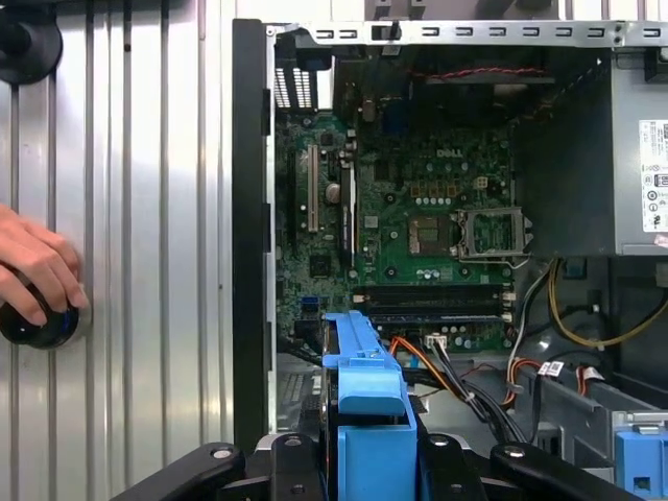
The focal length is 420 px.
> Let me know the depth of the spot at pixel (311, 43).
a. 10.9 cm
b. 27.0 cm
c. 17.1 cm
b. 27.0 cm
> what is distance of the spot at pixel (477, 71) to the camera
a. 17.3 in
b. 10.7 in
b. 10.7 in
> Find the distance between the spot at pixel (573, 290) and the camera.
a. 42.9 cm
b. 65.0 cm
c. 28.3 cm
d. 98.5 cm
a. 42.9 cm
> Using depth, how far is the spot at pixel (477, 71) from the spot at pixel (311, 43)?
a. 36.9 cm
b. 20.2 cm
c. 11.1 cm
c. 11.1 cm
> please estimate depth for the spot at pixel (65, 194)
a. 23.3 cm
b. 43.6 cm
b. 43.6 cm
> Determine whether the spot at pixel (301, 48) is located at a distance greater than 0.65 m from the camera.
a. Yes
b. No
b. No
